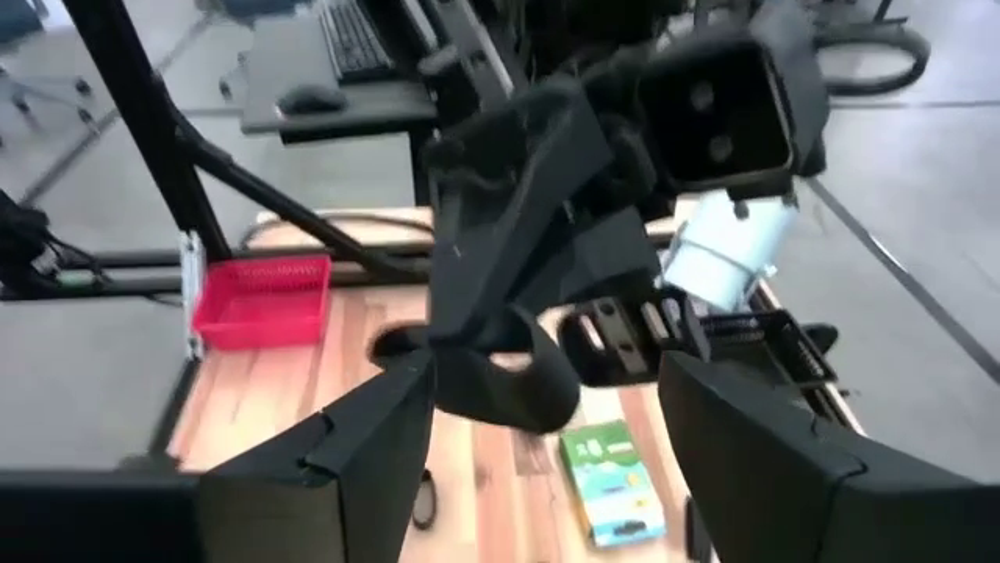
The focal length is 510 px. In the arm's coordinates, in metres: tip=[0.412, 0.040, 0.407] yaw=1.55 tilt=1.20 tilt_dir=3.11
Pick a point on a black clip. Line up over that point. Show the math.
Black clip: pixel (497, 391)
Going straight down, the gripper lands at: (544, 400)
Gap right in the picture ≈ -0.011 m
Gap up in the picture ≈ 0.004 m
Picture right, in the arm's axes = (cos(yaw), sin(yaw)) = (cos(1.55), sin(1.55)) = (0.021, 1.000)
Picture up, in the arm's axes = (-sin(yaw), cos(yaw)) = (-1.000, 0.021)
Move = gap right × picture right + gap up × picture up = -0.011 × (0.021, 1.000) + 0.004 × (-1.000, 0.021) = (-0.004, -0.011) m
Target = tip + move = (0.412, 0.040) + (-0.004, -0.011) = (0.408, 0.029) m
Distance to move = √((-0.004)² + (-0.011)²) = 0.012 m
Lined up before the move (within 0.02 m)? 0.012 < 0.02, so yes
